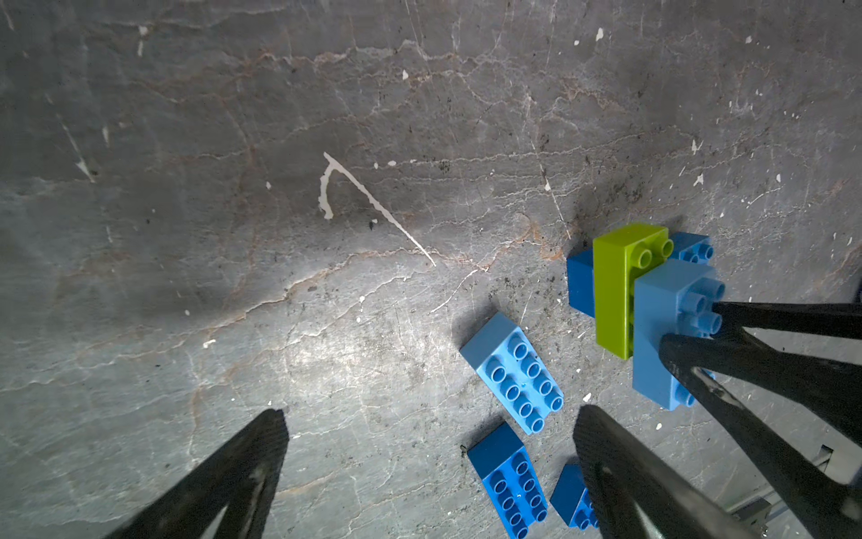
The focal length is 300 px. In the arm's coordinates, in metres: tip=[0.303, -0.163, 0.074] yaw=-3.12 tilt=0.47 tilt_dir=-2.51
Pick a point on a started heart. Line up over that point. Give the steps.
Started heart: pixel (607, 299)
Going straight down, the gripper lands at: (382, 341)
Error right in the picture ≈ 0.117 m
Error up in the picture ≈ 0.013 m
Picture right, in the arm's axes = (cos(yaw), sin(yaw)) = (cos(-3.12), sin(-3.12)) = (-1.000, -0.022)
Picture up, in the arm's axes = (-sin(yaw), cos(yaw)) = (0.022, -1.000)
Move = error right × picture right + error up × picture up = 0.117 × (-1.000, -0.022) + 0.013 × (0.022, -1.000) = (-0.117, -0.016) m
Goal = tip + move = (0.303, -0.163) + (-0.117, -0.016) = (0.186, -0.179) m
Length of the move = √((-0.117)² + (-0.016)²) = 0.118 m
Lined up before the move (within 0.02 m)? 0.118 ≥ 0.02, so no
